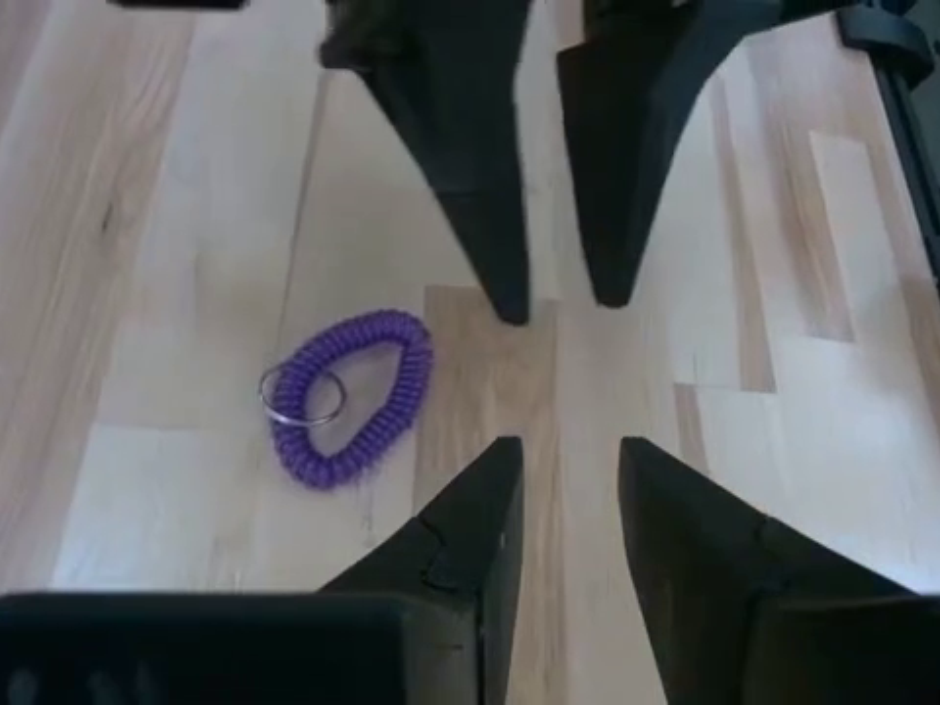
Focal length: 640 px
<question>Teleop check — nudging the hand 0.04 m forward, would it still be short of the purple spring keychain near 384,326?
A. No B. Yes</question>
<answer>B. Yes</answer>
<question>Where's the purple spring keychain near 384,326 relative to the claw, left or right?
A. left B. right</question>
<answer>A. left</answer>
